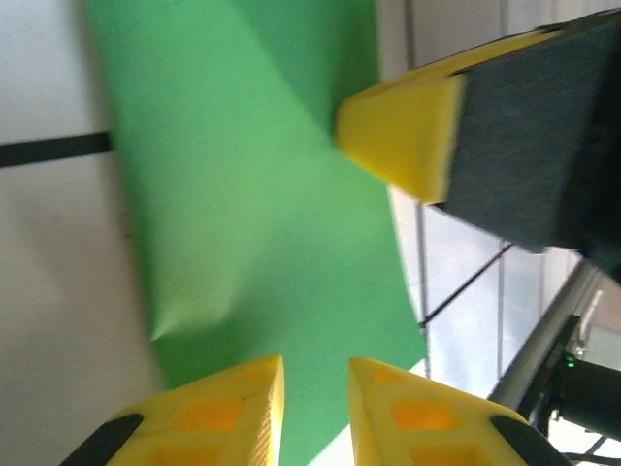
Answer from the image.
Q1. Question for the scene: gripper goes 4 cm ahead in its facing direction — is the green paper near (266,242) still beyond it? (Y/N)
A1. N

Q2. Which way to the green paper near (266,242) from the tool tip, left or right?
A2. left

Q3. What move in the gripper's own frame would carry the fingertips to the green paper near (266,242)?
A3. 1.4 cm to the left, then 2.2 cm up, then 2.8 cm forward

